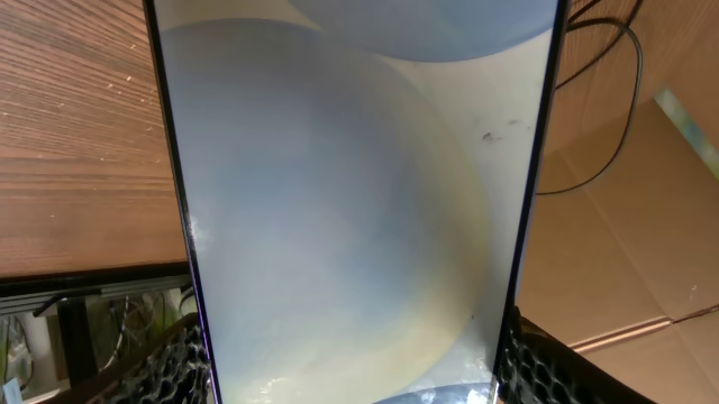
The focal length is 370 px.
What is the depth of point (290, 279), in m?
0.084
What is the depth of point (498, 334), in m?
0.087
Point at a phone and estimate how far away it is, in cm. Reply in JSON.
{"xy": [355, 110], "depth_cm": 7.2}
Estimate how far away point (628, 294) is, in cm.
81.3
